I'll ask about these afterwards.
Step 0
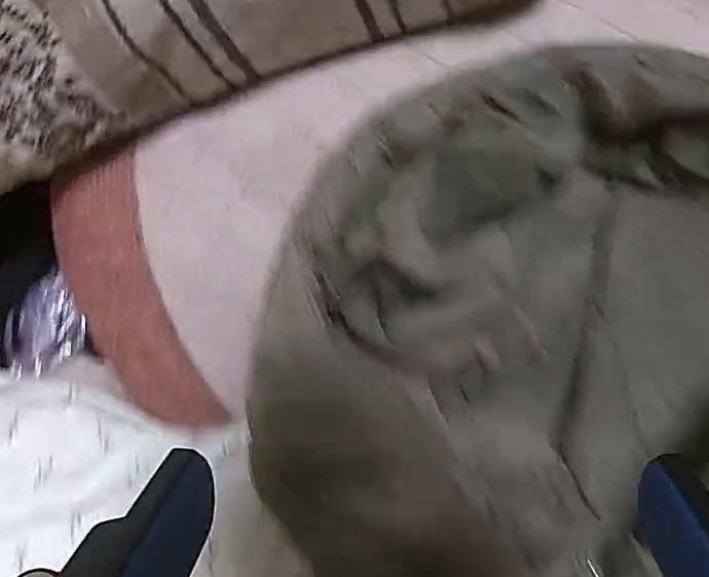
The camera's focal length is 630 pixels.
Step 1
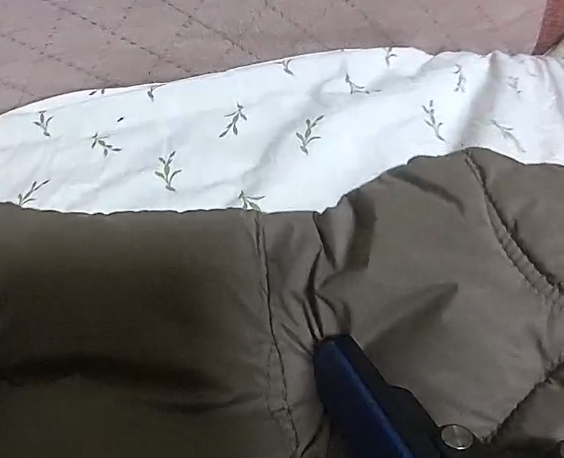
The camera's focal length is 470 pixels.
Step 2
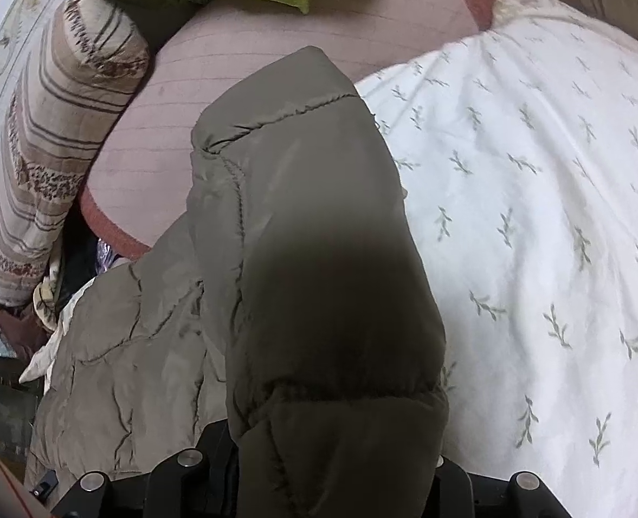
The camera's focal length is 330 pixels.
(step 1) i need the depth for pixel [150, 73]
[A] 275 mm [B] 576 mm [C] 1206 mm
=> A
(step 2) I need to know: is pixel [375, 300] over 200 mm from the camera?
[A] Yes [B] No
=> B
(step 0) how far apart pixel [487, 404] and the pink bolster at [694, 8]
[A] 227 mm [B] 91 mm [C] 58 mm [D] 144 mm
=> A
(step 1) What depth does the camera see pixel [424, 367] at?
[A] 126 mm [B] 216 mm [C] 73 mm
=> A
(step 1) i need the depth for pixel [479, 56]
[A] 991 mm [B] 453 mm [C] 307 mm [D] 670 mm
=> C
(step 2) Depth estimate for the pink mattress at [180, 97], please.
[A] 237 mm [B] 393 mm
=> B
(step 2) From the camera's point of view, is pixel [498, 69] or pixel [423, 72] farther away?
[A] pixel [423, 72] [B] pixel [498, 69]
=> A
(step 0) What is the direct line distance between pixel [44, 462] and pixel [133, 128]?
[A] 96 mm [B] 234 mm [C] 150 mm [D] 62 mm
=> B
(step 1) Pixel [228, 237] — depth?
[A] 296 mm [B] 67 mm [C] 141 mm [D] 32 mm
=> C
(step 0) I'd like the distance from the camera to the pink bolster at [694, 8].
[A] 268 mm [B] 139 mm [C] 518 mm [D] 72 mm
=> A
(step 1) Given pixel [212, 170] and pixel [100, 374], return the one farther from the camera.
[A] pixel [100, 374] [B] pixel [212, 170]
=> B
